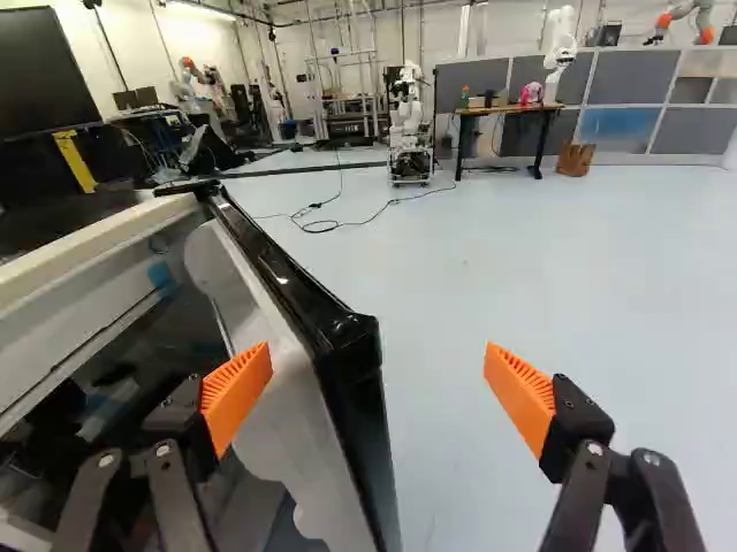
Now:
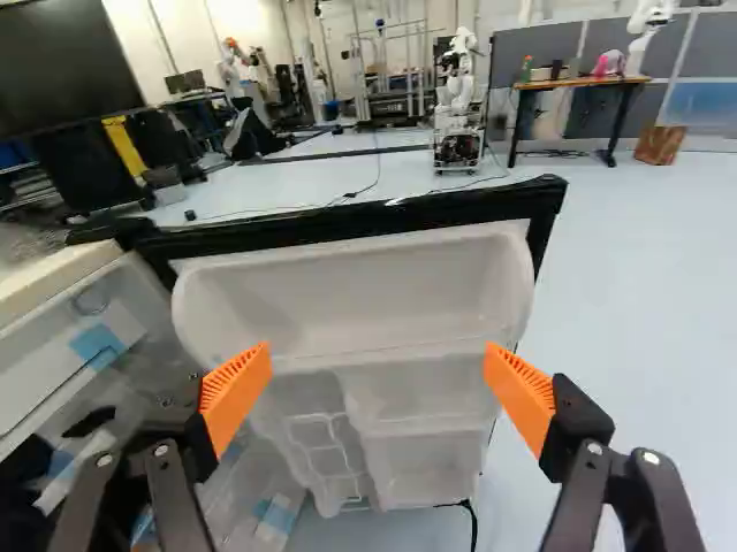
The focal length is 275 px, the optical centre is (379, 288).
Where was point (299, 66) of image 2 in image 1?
[255, 86]
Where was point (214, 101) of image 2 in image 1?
[168, 118]
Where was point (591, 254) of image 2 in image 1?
[524, 246]
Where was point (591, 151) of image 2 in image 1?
[522, 166]
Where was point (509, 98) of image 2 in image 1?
[452, 121]
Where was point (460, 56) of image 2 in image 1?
[408, 85]
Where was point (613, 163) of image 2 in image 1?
[539, 176]
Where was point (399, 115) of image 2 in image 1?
[355, 135]
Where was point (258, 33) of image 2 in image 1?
[212, 54]
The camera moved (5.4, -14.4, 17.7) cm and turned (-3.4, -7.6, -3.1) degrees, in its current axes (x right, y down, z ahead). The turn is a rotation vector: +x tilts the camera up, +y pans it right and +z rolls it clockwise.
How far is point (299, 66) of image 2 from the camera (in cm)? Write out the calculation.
Match in image 1: (255, 86)
Lens distortion: small
Corrected for the turn = (255, 86) rotated by (3.4, 7.6, 3.1) degrees = (303, 65)
Disparity in x = 303 - 299 = 4 px, too small to triangulate
Depth by eye ≈ 757.9 cm
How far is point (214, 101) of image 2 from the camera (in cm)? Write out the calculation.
Match in image 1: (168, 118)
Lens distortion: small
Corrected for the turn = (168, 118) rotated by (3.4, 7.6, 3.1) degrees = (223, 101)
Disparity in x = 223 - 214 = 9 px, too small to triangulate
Depth by eye ≈ 540.9 cm
